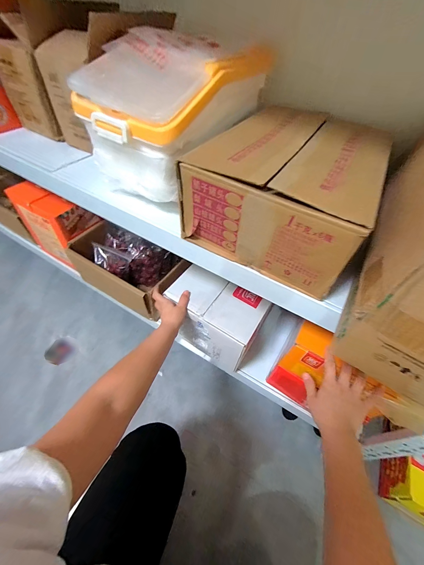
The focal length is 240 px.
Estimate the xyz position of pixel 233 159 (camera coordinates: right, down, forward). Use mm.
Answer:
(31, -177, 346)

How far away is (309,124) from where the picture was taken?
0.459 meters

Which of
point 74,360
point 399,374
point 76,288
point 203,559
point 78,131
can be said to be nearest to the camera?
point 399,374

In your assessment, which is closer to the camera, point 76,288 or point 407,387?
point 407,387

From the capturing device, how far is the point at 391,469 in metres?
0.750

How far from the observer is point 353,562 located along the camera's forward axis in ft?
0.903

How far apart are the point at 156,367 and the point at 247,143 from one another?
431 mm

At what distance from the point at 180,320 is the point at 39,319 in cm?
89.2

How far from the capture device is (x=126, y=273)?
2.600 ft

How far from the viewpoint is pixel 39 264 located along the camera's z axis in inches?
50.14

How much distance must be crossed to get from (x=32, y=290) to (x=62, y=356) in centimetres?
45.8

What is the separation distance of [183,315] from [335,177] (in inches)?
16.84

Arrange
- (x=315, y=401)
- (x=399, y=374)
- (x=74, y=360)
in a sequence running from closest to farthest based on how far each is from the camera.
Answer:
1. (x=399, y=374)
2. (x=315, y=401)
3. (x=74, y=360)

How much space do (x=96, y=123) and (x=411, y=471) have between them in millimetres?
1130

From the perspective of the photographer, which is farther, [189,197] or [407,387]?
[189,197]

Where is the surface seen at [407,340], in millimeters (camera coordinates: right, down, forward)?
(193, 58, 237)

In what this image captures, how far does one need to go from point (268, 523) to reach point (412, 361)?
31.12 inches

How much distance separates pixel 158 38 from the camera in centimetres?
39.1

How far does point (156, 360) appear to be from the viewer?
1.558ft

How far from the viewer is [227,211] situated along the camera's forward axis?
1.139 feet

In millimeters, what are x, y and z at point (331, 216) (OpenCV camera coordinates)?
(139, -77, 281)

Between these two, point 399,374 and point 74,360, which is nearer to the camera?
point 399,374

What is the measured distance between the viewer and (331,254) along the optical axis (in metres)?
0.305
